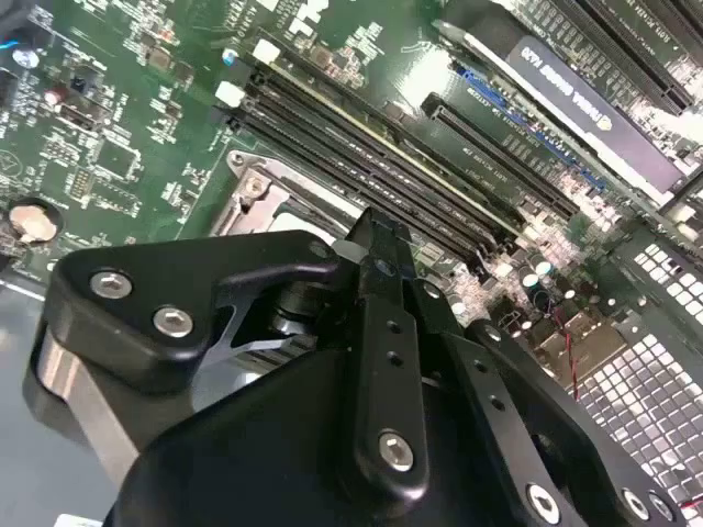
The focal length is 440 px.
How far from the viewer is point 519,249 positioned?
249 mm

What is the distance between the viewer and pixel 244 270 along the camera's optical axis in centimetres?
9.2

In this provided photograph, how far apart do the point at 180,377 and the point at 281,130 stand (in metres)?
0.157

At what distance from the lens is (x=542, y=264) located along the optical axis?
0.255 metres

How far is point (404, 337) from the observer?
0.304 ft

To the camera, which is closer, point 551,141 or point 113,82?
point 113,82

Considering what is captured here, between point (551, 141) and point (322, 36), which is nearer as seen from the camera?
point (322, 36)

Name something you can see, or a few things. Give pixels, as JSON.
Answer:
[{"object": "black expansion card", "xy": [593, 104]}]

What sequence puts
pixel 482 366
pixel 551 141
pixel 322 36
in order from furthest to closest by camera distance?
pixel 551 141 > pixel 322 36 > pixel 482 366

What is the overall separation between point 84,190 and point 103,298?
17.9 cm

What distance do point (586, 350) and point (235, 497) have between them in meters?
0.259

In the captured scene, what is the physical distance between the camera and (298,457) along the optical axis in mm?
65

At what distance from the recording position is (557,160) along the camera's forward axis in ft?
0.723

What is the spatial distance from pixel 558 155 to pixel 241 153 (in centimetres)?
15.9

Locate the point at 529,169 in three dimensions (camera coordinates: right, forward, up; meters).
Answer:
(0.092, 0.223, 0.047)

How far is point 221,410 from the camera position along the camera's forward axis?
0.067 m

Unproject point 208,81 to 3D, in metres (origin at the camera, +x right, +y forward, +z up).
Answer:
(-0.063, 0.192, 0.079)

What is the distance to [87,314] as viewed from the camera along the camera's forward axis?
0.066 m
